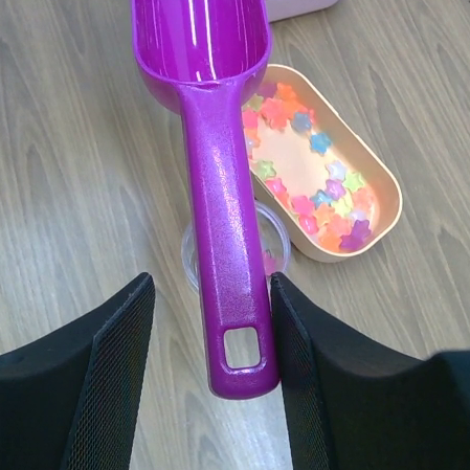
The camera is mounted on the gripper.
camera depth of the oblong peach tray seen at <301, 166> (centimeters): 40
camera depth of the magenta plastic scoop seen at <201, 34> (centimeters): 19
the oblong peach tray seen at <301, 166> lateral offset from jaws (centimeters; use signs: + is right): 8
